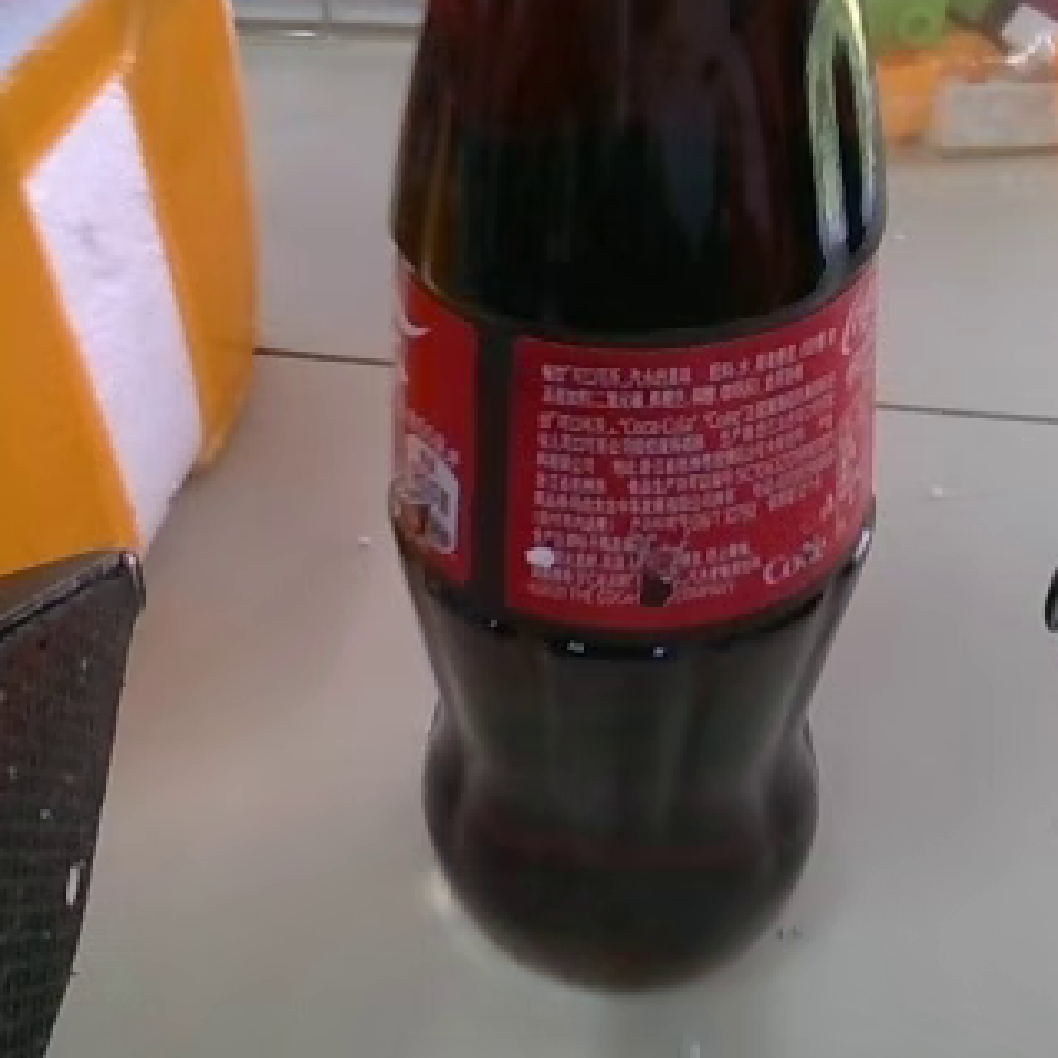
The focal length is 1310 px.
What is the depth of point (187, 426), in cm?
24.9
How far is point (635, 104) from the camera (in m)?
0.106
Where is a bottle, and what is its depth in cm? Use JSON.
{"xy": [635, 227], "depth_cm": 10.9}
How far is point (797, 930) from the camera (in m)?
0.190
